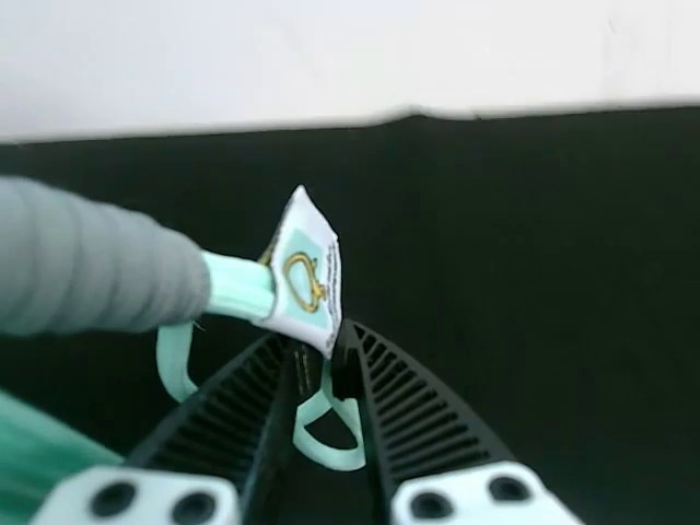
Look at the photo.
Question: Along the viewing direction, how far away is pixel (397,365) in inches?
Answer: Depth: 4.5 inches.

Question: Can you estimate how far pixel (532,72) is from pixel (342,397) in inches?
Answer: Somewhere around 11.3 inches.

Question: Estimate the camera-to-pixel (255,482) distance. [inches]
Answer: That's 3.3 inches.

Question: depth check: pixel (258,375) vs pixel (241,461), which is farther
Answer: pixel (258,375)

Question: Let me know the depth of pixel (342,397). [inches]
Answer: 5.0 inches or so.

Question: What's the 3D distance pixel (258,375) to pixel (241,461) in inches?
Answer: Approximately 0.9 inches.

